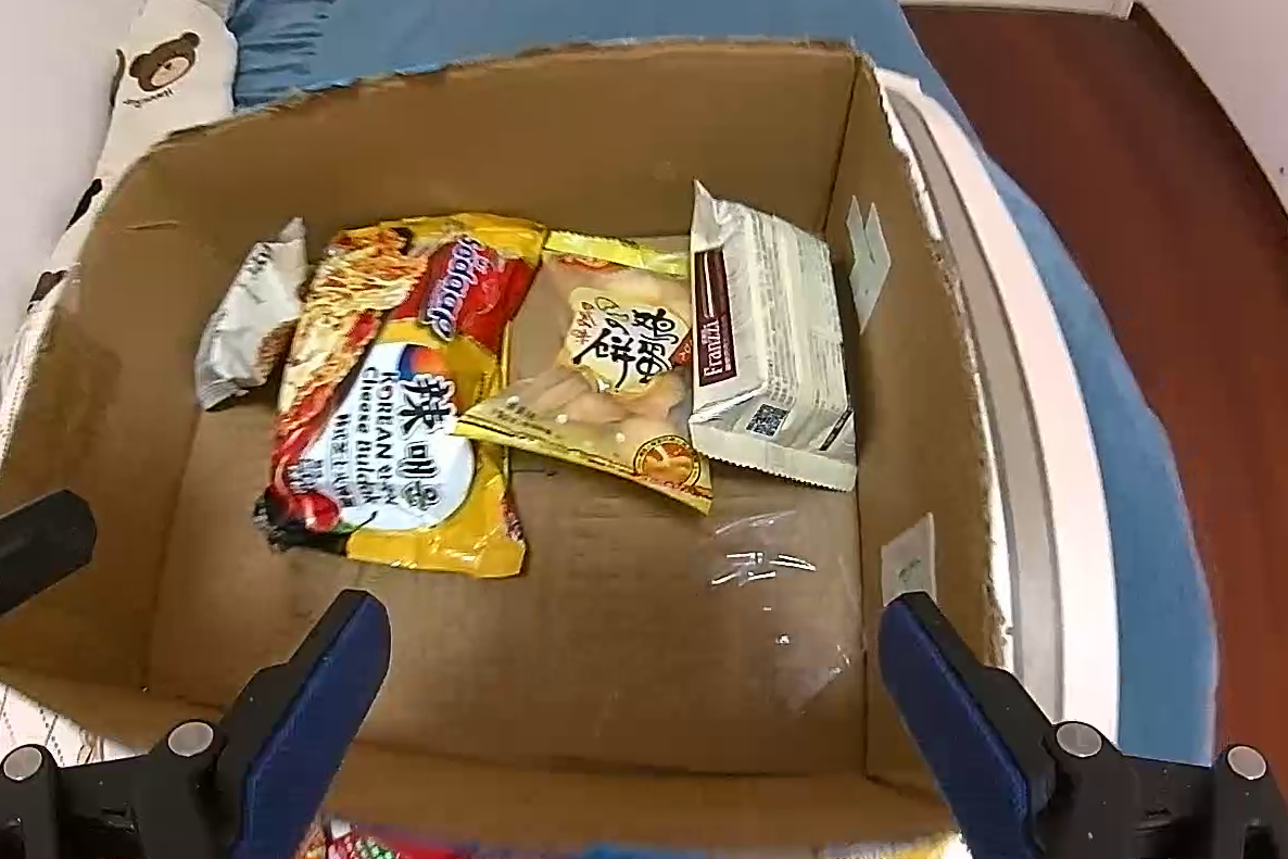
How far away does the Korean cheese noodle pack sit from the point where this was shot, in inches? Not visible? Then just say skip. The distance from the camera to the Korean cheese noodle pack comes out to 9.7 inches.
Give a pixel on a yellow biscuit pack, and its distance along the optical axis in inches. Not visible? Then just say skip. (616, 362), 10.1 inches
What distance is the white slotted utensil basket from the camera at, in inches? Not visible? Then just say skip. skip
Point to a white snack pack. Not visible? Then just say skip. (247, 318)
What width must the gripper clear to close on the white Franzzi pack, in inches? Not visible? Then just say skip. Measured across, the white Franzzi pack comes to 2.2 inches.
